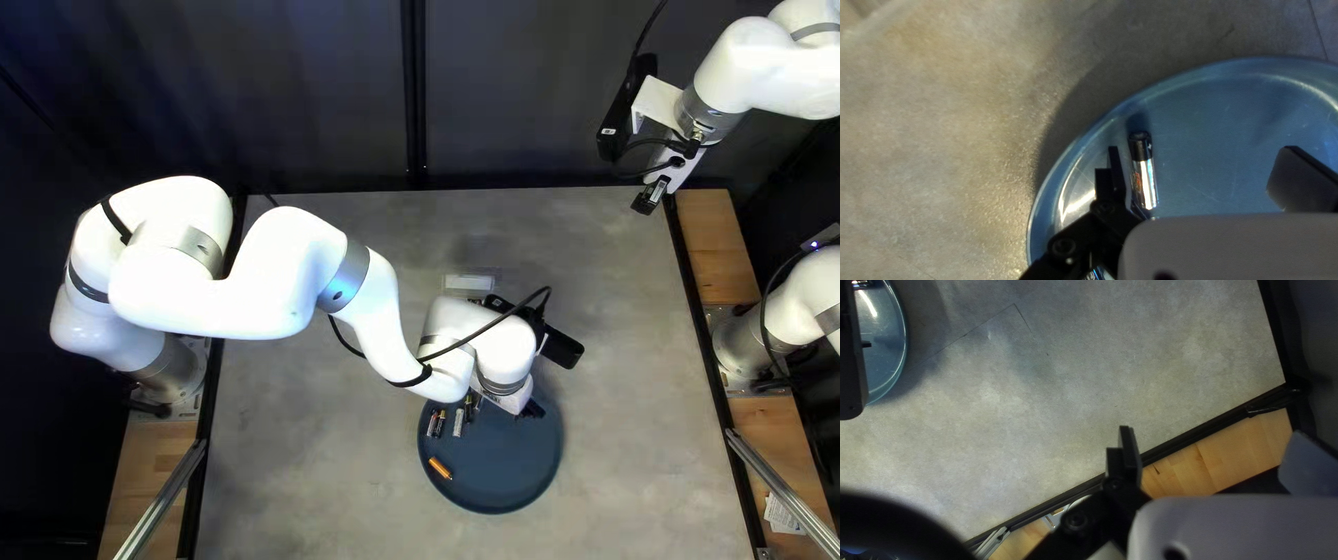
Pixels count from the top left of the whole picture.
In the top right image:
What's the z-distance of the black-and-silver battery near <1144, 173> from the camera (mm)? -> Somewhere near 169 mm.
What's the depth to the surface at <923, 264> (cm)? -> 20.8 cm, roughly.
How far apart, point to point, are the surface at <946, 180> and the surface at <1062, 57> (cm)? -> 10.9 cm or so.
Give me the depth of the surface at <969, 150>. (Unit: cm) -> Looks like 16.8 cm.
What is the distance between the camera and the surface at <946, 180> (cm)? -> About 17.7 cm from the camera.
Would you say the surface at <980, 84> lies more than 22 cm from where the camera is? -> nope
